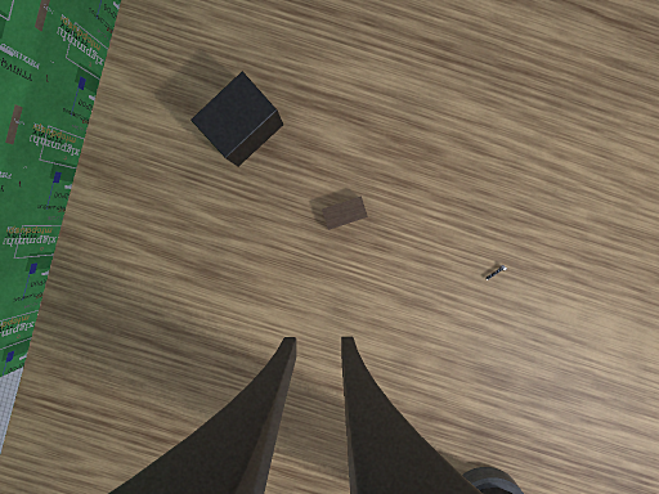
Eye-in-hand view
The surface at (654,102) — depth? Reply in plain English.
From the viewpoint of this photo, the surface at (654,102) is 36.0 cm away.
Checking: how far is the surface at (8,444) from the box at (238,120)? Reply in plain English.
Taking depth into account, the surface at (8,444) and the box at (238,120) are 47.5 cm apart.
What's the distance from my viewpoint to the block at (344,212)? Reply in plain English.
In camera coordinates, the block at (344,212) has a depth of 35.4 cm.
what's the real distance the block at (344,212) to the surface at (582,467)
Reply in plain English.
The distance of the block at (344,212) from the surface at (582,467) is about 42.2 cm.
